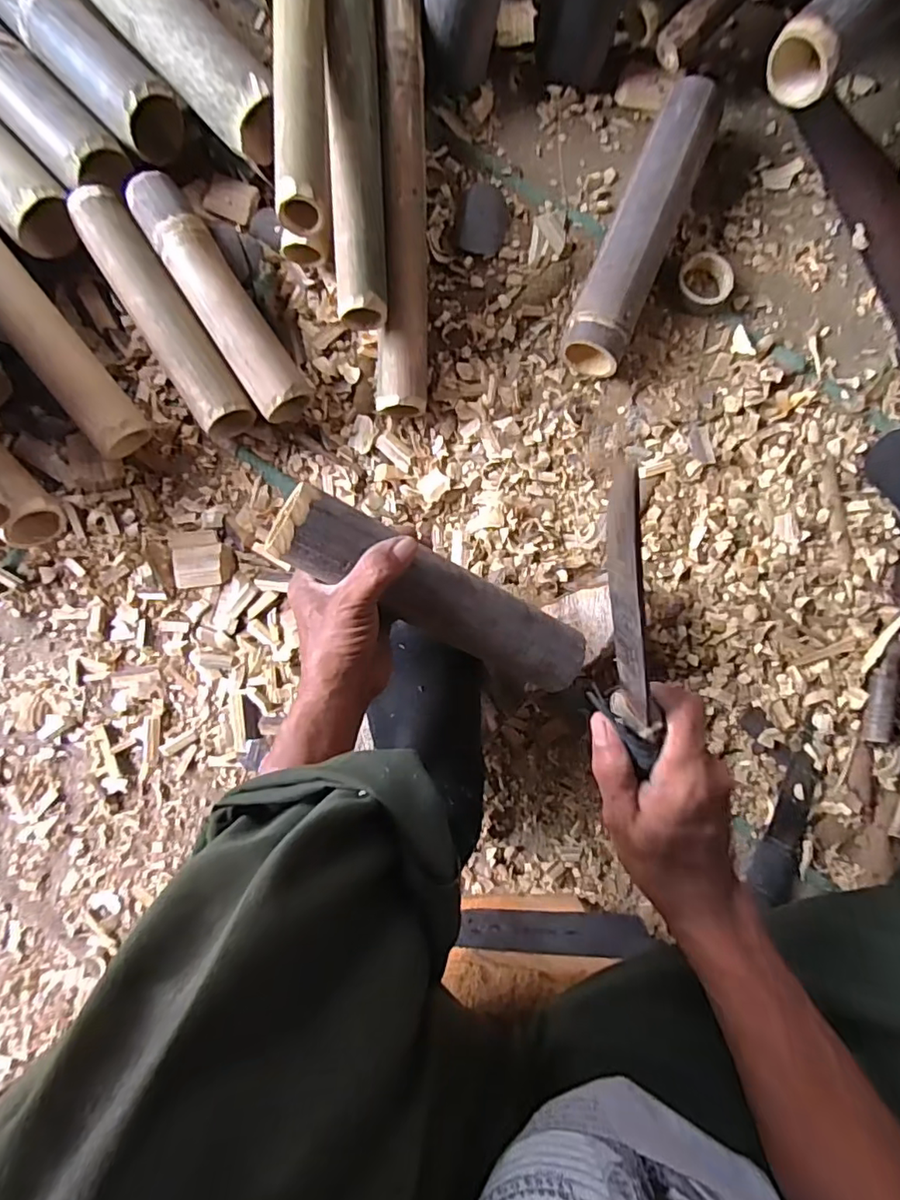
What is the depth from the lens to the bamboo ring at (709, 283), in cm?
56.7
